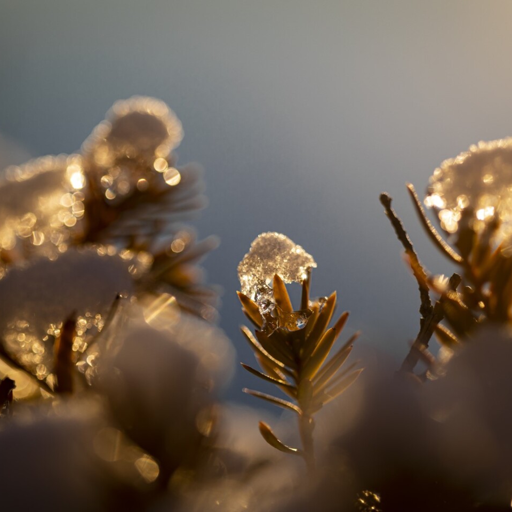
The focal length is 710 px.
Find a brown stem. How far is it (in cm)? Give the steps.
Location: (428, 330)
Endpoints: (404, 370), (457, 274)
Apparent size = √((457 − 404)² + (370 − 274)²) = 110 px
Real size ≈ 2.4 cm
Distance from the camera = focal length × real size ÷ apparent size = 710 × 2.4 ÷ 110 = 15.5 cm
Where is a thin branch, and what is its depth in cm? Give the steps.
Location: (410, 256)
Endpoints: (384, 192), (430, 313)
Apparent size = √((430 − 384)² + (313 − 192)²) = 129 px
Real size ≈ 2.9 cm
Distance from the camera = focal length × real size ÷ apparent size = 710 × 2.9 ÷ 129 = 16.0 cm
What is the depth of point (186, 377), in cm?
9.7
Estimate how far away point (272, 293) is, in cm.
16.4
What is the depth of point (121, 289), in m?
0.164
